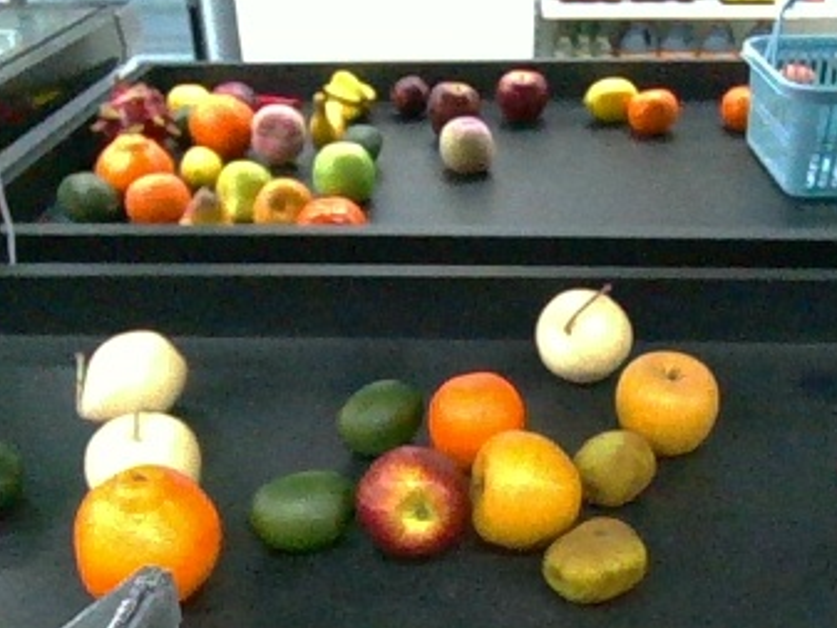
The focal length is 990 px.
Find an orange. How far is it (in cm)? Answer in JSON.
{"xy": [147, 515], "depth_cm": 63.4}
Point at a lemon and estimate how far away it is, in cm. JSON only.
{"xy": [609, 98], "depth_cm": 166.2}
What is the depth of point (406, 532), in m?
0.690
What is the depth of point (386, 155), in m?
1.515
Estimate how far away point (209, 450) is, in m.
0.839
